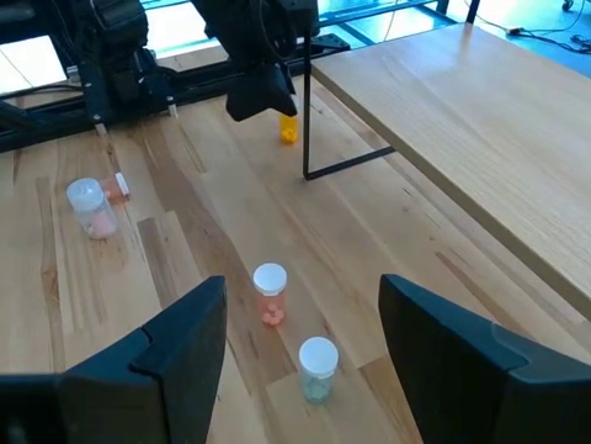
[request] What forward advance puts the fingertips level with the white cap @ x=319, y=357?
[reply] Roughly 124 mm
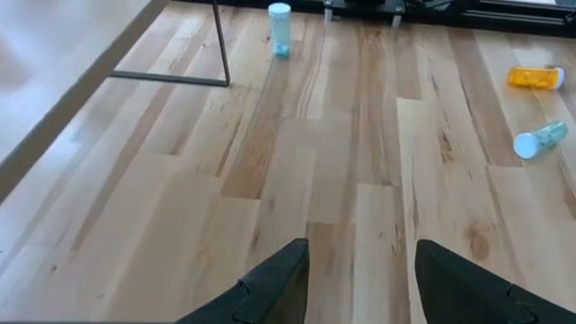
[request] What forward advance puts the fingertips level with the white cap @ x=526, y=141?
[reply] Roughly 268 mm
